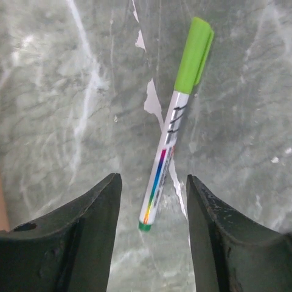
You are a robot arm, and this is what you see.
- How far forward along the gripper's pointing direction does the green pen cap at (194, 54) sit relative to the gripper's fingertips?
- about 2.2 inches
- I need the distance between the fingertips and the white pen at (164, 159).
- about 1.0 inches
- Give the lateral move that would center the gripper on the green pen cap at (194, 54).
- right by 0.9 inches
